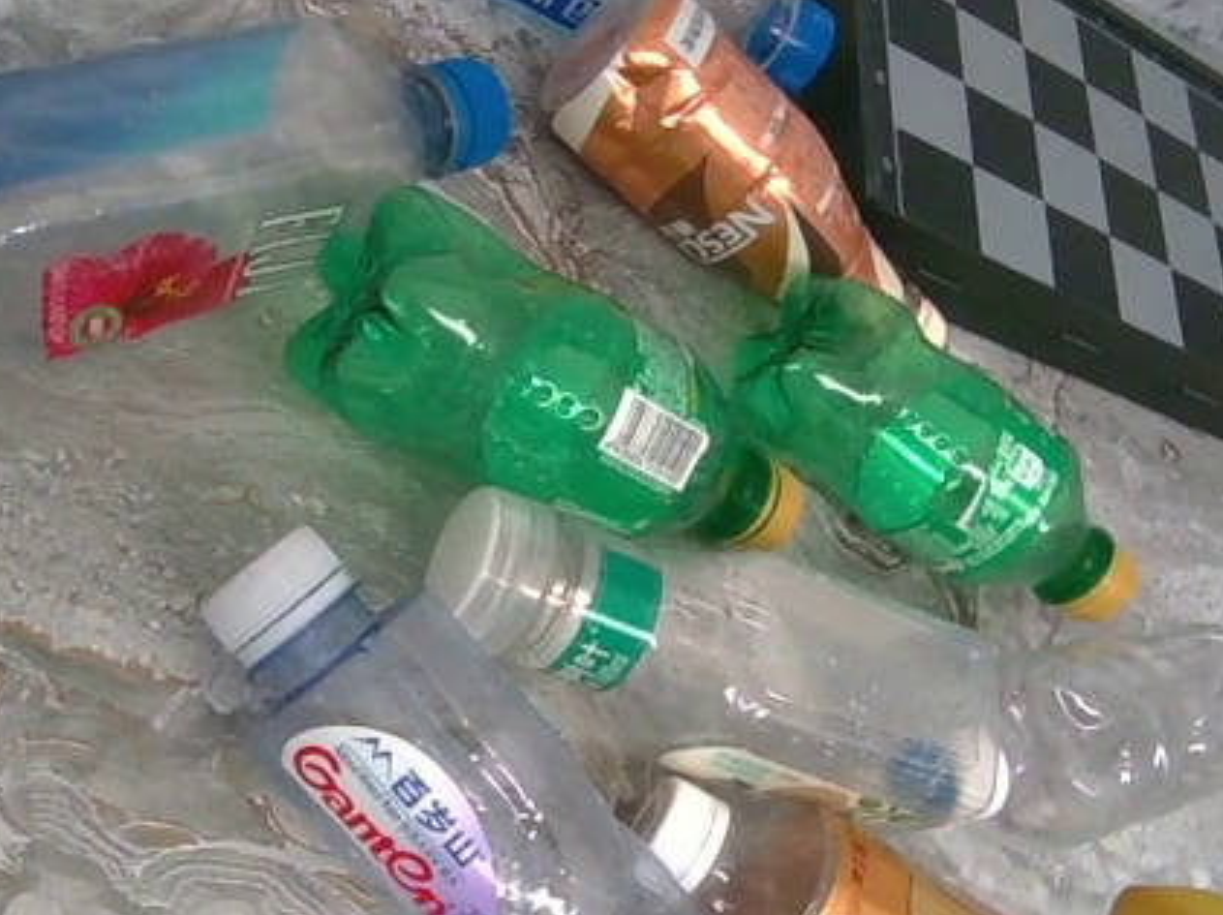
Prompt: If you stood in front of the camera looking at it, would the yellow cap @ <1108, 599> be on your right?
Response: No

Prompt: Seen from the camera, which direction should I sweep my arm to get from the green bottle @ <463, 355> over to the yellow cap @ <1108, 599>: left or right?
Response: Right

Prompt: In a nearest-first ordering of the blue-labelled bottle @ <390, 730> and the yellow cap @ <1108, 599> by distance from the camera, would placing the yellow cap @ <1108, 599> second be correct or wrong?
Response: Correct

